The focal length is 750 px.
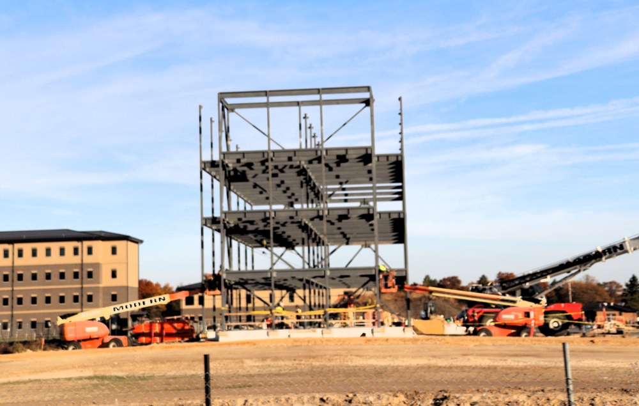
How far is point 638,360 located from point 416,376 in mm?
8203

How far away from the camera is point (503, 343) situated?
31.3 meters

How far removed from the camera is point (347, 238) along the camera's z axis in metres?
50.7

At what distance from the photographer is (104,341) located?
126 feet

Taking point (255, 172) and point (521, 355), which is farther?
point (255, 172)

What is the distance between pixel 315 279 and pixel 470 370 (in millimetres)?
24021

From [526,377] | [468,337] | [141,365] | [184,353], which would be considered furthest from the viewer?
[468,337]

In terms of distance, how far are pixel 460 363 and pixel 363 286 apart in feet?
73.7

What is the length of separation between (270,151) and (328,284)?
870 centimetres

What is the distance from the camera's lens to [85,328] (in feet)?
125

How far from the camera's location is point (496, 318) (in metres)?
38.4

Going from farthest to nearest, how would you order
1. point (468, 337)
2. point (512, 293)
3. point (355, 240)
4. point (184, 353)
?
point (355, 240) → point (512, 293) → point (468, 337) → point (184, 353)

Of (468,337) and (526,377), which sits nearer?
(526,377)

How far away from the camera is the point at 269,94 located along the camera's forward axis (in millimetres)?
40875

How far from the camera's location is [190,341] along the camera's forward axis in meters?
40.3

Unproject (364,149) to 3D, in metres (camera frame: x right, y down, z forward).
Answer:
(2.42, -2.85, 40.56)

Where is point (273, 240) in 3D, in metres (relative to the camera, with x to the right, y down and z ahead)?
(-2.94, 2.38, 48.47)

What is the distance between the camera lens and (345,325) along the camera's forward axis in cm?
4178

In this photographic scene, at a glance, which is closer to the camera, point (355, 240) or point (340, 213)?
point (340, 213)

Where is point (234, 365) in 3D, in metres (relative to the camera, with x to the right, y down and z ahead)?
(-2.51, 4.81, 22.36)

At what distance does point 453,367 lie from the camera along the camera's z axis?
20.2 meters

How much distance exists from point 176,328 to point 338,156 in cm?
1268

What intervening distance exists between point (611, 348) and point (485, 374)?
39.1 ft
